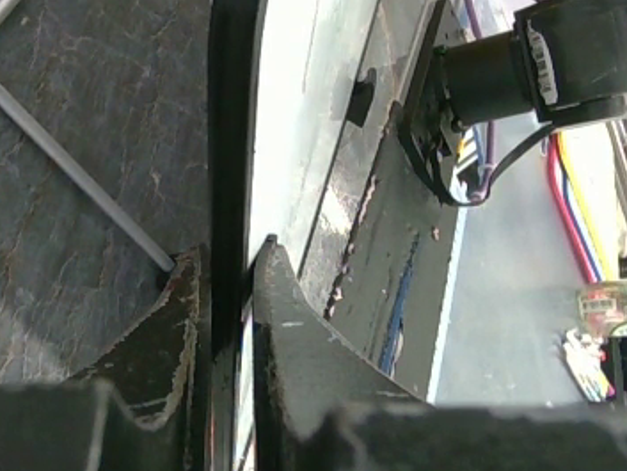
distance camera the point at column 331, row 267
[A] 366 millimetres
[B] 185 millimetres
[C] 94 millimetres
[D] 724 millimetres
A
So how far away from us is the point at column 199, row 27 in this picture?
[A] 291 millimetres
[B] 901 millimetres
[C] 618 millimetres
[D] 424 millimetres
A
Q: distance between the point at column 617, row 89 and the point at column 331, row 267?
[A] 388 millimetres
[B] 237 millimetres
B
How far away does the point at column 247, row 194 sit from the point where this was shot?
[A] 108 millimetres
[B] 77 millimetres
A
